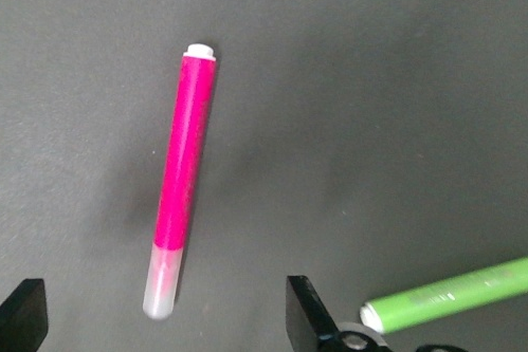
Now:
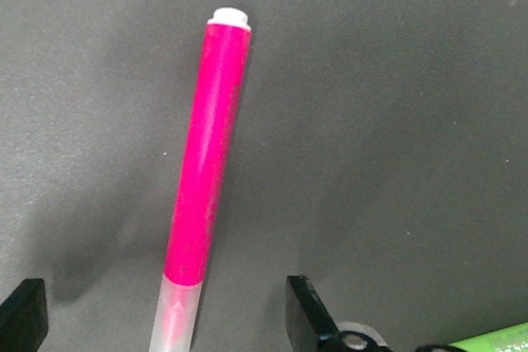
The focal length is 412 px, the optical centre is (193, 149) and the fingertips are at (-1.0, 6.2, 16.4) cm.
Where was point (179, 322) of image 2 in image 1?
[165, 279]
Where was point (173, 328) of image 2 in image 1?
[160, 283]
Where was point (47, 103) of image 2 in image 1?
[65, 114]
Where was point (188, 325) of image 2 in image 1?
[173, 281]
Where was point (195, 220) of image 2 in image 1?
[176, 202]
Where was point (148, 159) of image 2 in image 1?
[141, 156]
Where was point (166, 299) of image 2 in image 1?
[155, 262]
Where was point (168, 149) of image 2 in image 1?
[156, 149]
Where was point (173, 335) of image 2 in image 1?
[161, 289]
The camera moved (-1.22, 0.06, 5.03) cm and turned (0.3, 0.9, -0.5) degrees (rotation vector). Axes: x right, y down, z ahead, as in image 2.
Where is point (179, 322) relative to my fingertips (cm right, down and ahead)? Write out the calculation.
Same point in image 1: (165, 279)
Lens distortion: small
With the camera's turn undone = (165, 279) rotated by (-0.3, -0.9, 0.5) degrees = (157, 281)
Shift in y = 281 - 322 = -41 px
Pixels from centre = 281 - 149 = 132 px
Depth = (focal length * move down - pixels from centre * move ahead) / shift = (412 * 0.06 - 132 * 5.03) / (-41) = (24.72 - 663.96) / (-41) = -639.24 / (-41) = 15.6 cm
Right of the camera = (x - centre x) * depth / focal length = (179 - 193) * 15.6 / 412 = -0.5 cm
Down from the camera = (y - centre y) * depth / focal length = (322 - 149) * 15.6 / 412 = 6.6 cm
Offset = (right, down, depth) - fingertips = (-0.5, 6.6, 15.6) - (-1.0, 6.2, 16.4) = (0.5, 0.4, -0.8) cm
Between the fingers? yes
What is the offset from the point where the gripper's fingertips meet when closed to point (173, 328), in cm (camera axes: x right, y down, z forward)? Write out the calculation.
Same point in image 1: (160, 283)
Lens distortion: small
With the camera's turn undone = (160, 283) rotated by (-0.3, -0.9, 0.5) degrees = (152, 285)
Shift in y = 285 - 328 = -43 px
Pixels from centre = 285 - 149 = 136 px
Depth = (focal length * move down - pixels from centre * move ahead) / shift = (412 * 0.06 - 136 * 5.03) / (-43) = (24.72 - 684.08) / (-43) = -659.36 / (-43) = 15.3 cm
Right of the camera = (x - centre x) * depth / focal length = (173 - 193) * 15.3 / 412 = -0.7 cm
Down from the camera = (y - centre y) * depth / focal length = (328 - 149) * 15.3 / 412 = 6.6 cm
Offset = (right, down, depth) - fingertips = (-0.7, 6.6, 15.3) - (-1.0, 6.2, 16.4) = (0.3, 0.4, -1.1) cm
Between the fingers? yes
